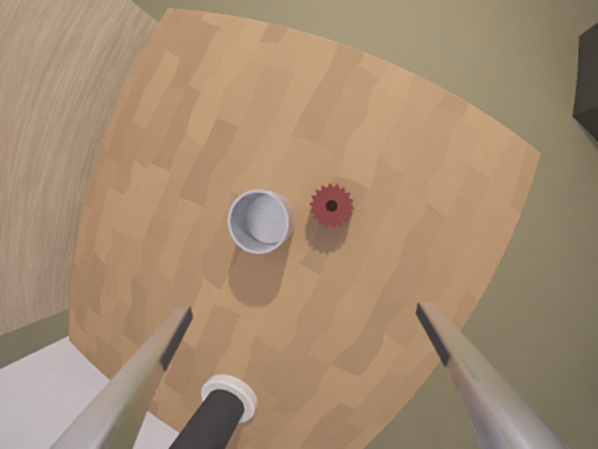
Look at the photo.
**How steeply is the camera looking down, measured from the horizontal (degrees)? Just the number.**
79

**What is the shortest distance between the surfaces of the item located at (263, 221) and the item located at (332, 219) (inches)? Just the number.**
0.8

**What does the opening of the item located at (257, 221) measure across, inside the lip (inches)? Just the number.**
2.4

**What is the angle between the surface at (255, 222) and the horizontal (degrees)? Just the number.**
0

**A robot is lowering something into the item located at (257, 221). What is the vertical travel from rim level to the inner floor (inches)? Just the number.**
1.8

